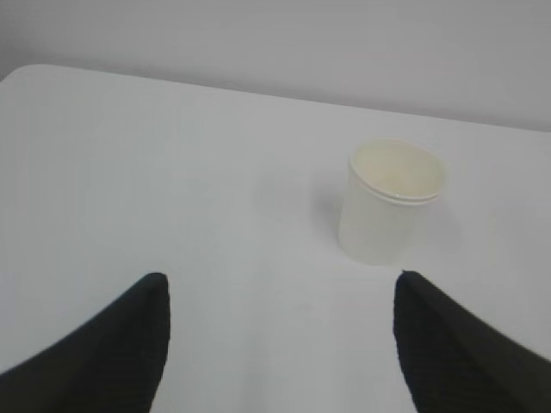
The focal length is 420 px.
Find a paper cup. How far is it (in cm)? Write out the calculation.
Position in the image: (394, 176)
Opposite edges: (353, 258), (409, 145)
Span in the image = √((409 − 353)² + (258 − 145)²) = 126 px
Actual span ≈ 9.9 cm
Depth = focal length × actual span ÷ span in the image = 420 × 9.9 ÷ 126 = 33.0 cm
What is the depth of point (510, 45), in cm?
49.5
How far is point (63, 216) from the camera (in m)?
0.34
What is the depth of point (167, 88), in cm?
51.2
